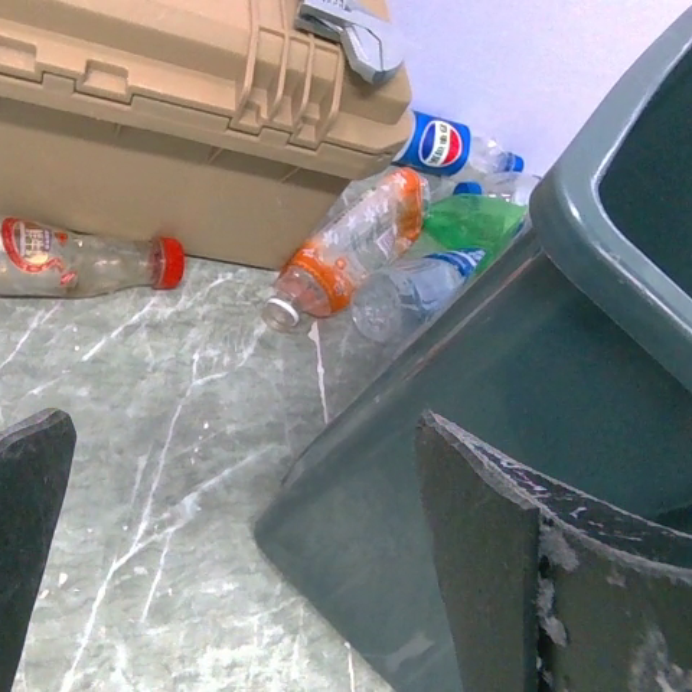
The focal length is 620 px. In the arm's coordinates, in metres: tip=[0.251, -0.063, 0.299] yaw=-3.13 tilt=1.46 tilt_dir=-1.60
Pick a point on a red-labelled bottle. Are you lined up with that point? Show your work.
Red-labelled bottle: at (41, 260)
Going straight down, the gripper lands at: (83, 615)
Error right in the image: about -0.071 m
Error up in the image: about 0.211 m
Image right, in the arm's axes = (cos(yaw), sin(yaw)) = (cos(-3.13), sin(-3.13)) = (-1.000, -0.012)
Image up, in the arm's axes = (-sin(yaw), cos(yaw)) = (0.012, -1.000)
Move = error right * image right + error up * image up = -0.071 * (-1.000, -0.012) + 0.211 * (0.012, -1.000) = (0.074, -0.210) m
Goal = tip + move = (0.251, -0.063) + (0.074, -0.210) = (0.325, -0.273) m
Distance to move = sqrt(0.074^2 + (-0.210)^2) = 0.223 m
Lined up (within 0.02 m)? 0.223 >= 0.02, so no
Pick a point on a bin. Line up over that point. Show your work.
Bin: at (652, 352)
Going straight down, the gripper lands at: (83, 615)
Error right in the image: about 0.088 m
Error up in the image: about 0.015 m
Image right, in the arm's axes = (cos(yaw), sin(yaw)) = (cos(-3.13), sin(-3.13)) = (-1.000, -0.012)
Image up, in the arm's axes = (-sin(yaw), cos(yaw)) = (0.012, -1.000)
Move = error right * image right + error up * image up = 0.088 * (-1.000, -0.012) + 0.015 * (0.012, -1.000) = (-0.088, -0.016) m
Goal = tip + move = (0.251, -0.063) + (-0.088, -0.016) = (0.163, -0.079) m
Distance to move = sqrt((-0.088)^2 + (-0.016)^2) = 0.089 m
Lined up already (within 0.02 m)? 0.089 >= 0.02, so no
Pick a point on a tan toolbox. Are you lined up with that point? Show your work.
Tan toolbox: at (130, 118)
Going straight down, the gripper lands at: (83, 615)
Error right in the image: about -0.035 m, after correcting for the viewing angle (in raw pixels, the point is right of the landing spot)
Error up in the image: about 0.245 m
Image right, in the arm's axes = (cos(yaw), sin(yaw)) = (cos(-3.13), sin(-3.13)) = (-1.000, -0.012)
Image up, in the arm's axes = (-sin(yaw), cos(yaw)) = (0.012, -1.000)
Move = error right * image right + error up * image up = -0.035 * (-1.000, -0.012) + 0.245 * (0.012, -1.000) = (0.038, -0.245) m
Goal = tip + move = (0.251, -0.063) + (0.038, -0.245) = (0.289, -0.308) m
Distance to move = sqrt(0.038^2 + (-0.245)^2) = 0.248 m
Lined up (within 0.02 m)? 0.248 >= 0.02, so no
